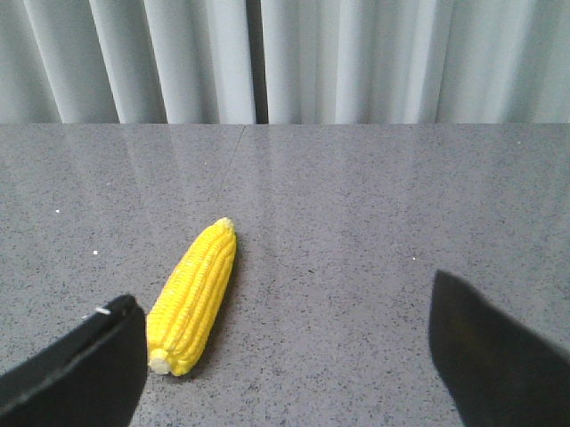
Before the grasp: does the corn fit within a 10 centimetres grip aperture?
Answer: yes
Give me the depth of the corn. Tell me briefly.
Answer: 33.4 centimetres or so.
